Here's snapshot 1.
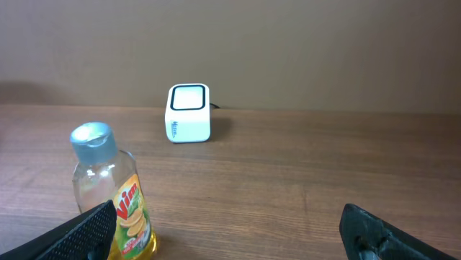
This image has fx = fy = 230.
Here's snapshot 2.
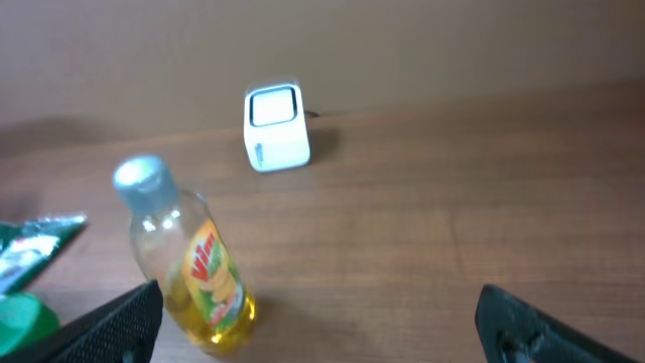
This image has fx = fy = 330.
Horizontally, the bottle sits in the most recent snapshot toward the left.
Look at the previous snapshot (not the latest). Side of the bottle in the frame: left.
